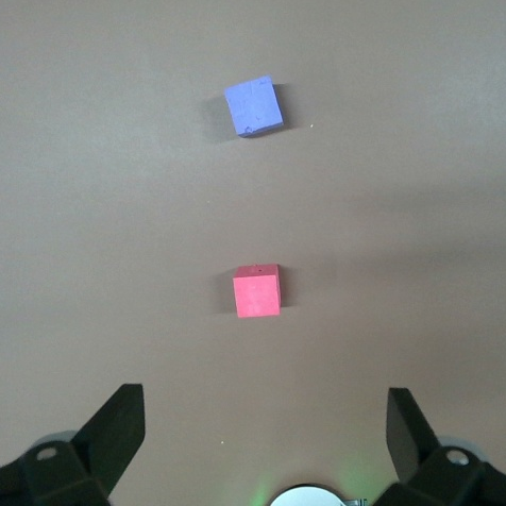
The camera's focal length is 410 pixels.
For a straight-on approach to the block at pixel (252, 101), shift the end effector 41 millimeters left and 225 millimeters up.
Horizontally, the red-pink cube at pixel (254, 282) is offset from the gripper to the left.
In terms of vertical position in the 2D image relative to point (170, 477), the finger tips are further up.
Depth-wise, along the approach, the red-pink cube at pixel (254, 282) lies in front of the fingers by 409 millimeters.
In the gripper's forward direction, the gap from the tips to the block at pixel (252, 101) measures 378 millimeters.
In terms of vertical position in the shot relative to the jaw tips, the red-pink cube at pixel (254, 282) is further up.
